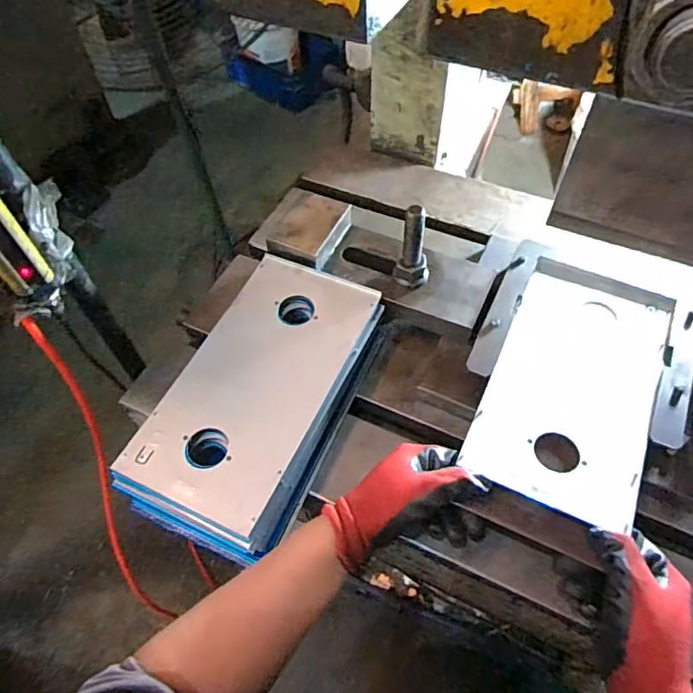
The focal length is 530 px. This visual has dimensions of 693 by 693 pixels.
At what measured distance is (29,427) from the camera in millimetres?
640

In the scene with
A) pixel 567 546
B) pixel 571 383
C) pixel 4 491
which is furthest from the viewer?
pixel 4 491

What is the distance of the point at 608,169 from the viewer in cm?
40.1

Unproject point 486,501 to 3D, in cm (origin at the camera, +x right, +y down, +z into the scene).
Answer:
(11.9, 13.2, 45.1)

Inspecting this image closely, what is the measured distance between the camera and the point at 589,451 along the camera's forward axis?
46.9 centimetres

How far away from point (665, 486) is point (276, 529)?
0.37 metres

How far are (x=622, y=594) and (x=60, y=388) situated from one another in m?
0.62

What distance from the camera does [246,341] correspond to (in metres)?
0.55

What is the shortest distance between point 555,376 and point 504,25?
15.69 inches

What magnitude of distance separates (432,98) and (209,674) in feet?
2.30

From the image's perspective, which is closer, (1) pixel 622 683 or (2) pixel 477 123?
(1) pixel 622 683

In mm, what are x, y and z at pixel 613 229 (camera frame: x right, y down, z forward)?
(218, -96, 432)

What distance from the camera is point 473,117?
1.48 meters

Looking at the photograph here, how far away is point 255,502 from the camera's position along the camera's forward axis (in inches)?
17.78

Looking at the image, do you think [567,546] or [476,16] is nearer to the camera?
[476,16]

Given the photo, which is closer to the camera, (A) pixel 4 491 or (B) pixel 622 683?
(B) pixel 622 683

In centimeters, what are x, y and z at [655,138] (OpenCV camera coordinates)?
(21.8, -14.7, 37.4)

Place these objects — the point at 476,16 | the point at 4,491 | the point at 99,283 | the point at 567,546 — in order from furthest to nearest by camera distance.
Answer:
the point at 4,491
the point at 99,283
the point at 567,546
the point at 476,16

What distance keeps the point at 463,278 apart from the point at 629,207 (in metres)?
0.21

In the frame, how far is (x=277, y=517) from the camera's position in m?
0.49

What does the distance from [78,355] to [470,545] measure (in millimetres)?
492

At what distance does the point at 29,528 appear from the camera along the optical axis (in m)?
0.76

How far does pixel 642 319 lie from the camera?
55.2cm
